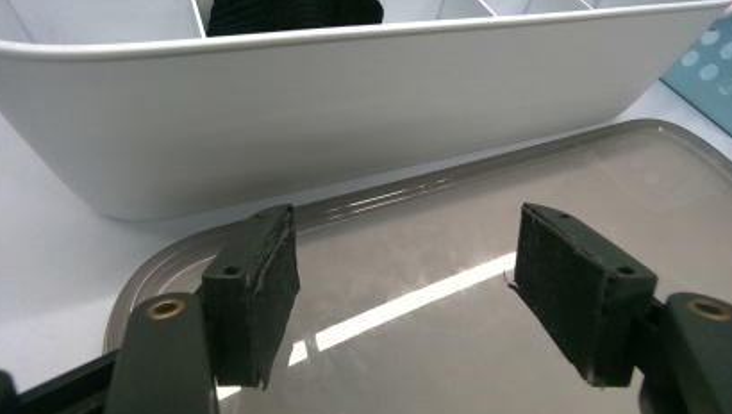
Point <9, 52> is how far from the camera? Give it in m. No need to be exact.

roughly 0.08 metres

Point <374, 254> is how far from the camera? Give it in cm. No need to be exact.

roughly 15 centimetres

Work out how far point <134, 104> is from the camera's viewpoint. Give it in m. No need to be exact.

roughly 0.10 metres

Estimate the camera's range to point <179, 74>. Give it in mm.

roughly 95 millimetres

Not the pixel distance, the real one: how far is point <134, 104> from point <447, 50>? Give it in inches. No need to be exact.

roughly 4 inches

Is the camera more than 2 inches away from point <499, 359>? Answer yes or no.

yes

